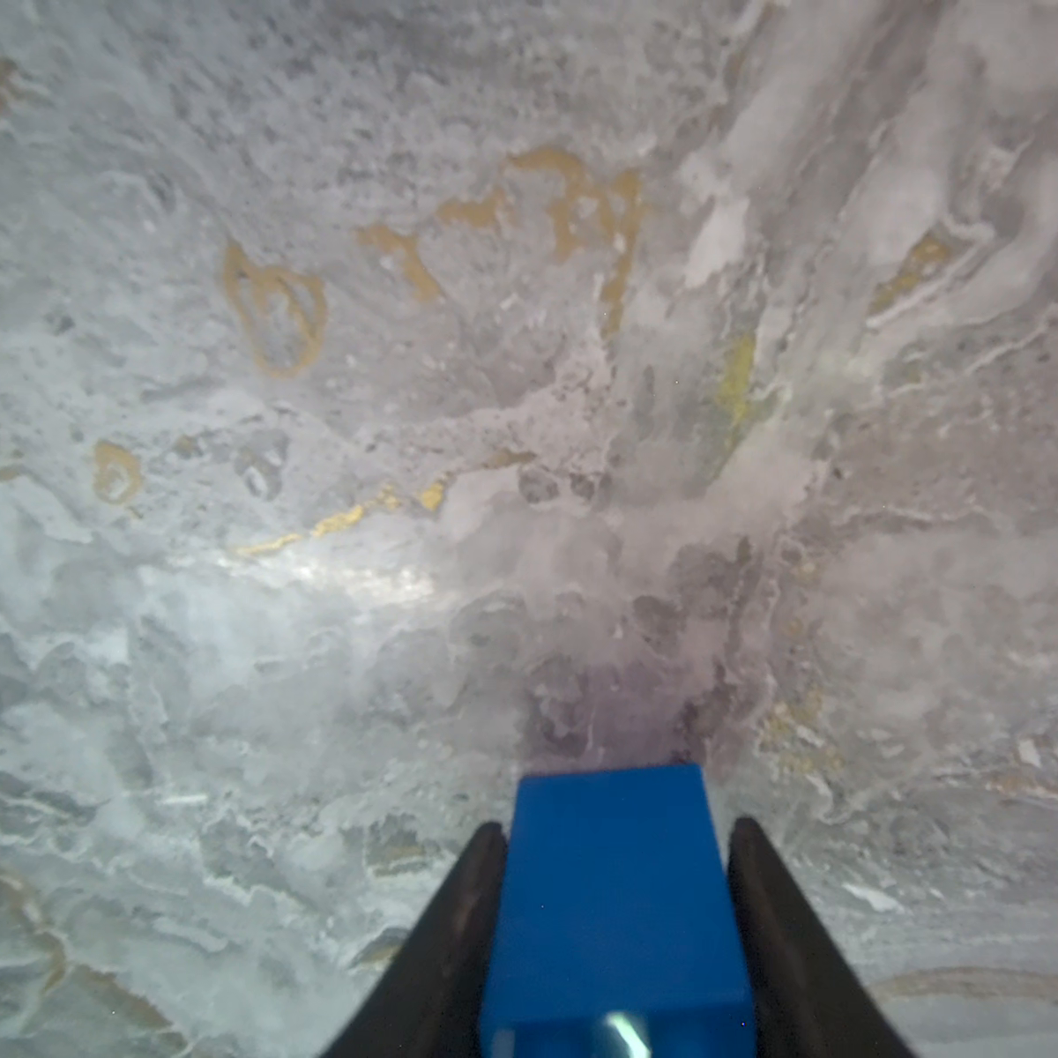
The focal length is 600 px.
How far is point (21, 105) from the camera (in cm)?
7.4
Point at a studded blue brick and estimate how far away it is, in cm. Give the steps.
Position in the image: (618, 957)
Opposite edges: (499, 911), (732, 911)
Apparent size = 732 - 499 = 233 px
Physical size ≈ 3.0 cm
Depth = focal length × physical size / apparent size = 600 × 3.0 / 233 = 7.7 cm
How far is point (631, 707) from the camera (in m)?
0.101
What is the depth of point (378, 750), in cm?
10.2
